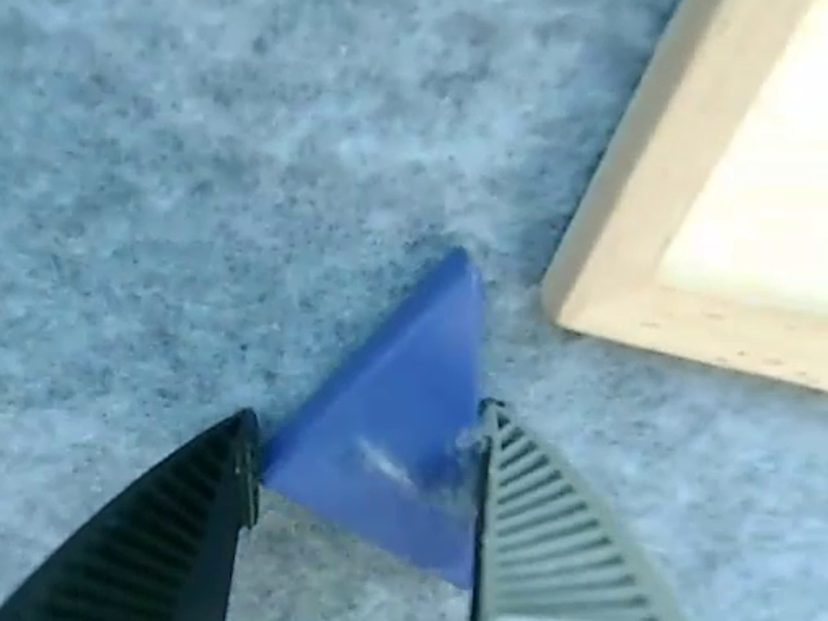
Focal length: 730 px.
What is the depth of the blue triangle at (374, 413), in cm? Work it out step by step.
Real size ≈ 2.7 cm
Opposite edges: (296, 410), (475, 418)
Size in pixels = √((475 - 296)² + (418 - 410)²) = 179 px
Depth = focal length · real size / size in pixels = 730 · 2.7 / 179 = 11.0 cm
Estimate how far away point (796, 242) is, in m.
0.101
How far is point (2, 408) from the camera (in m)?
0.118
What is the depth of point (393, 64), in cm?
9.0
